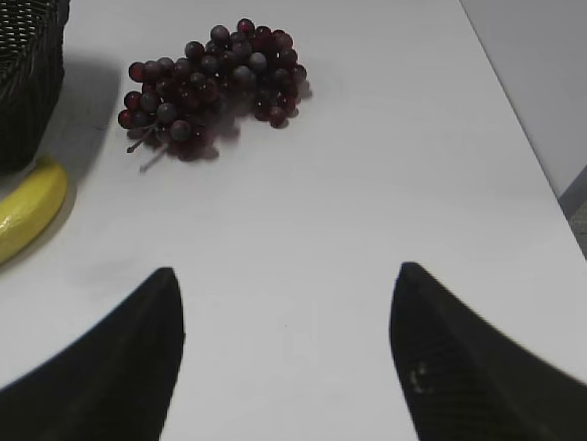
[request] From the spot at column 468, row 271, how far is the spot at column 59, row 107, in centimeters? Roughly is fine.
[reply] 38
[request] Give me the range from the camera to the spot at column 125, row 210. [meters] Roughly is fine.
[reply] 0.38
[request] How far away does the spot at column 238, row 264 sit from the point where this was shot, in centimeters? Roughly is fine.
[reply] 36
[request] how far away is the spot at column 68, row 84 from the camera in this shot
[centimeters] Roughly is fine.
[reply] 47
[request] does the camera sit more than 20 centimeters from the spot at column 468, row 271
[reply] yes
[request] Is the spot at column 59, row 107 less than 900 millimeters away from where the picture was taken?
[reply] yes
